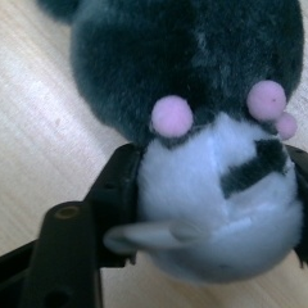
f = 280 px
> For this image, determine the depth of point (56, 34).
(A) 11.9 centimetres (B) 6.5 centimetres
(A)
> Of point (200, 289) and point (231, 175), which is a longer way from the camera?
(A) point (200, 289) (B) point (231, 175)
(A)
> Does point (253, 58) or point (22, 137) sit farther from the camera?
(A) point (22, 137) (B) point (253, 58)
(A)
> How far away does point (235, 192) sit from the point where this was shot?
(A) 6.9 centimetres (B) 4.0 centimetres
(A)
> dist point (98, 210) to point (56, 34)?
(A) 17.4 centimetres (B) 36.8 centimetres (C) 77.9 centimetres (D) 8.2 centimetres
(D)
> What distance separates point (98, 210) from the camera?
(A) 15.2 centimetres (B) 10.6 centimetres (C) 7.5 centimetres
(C)
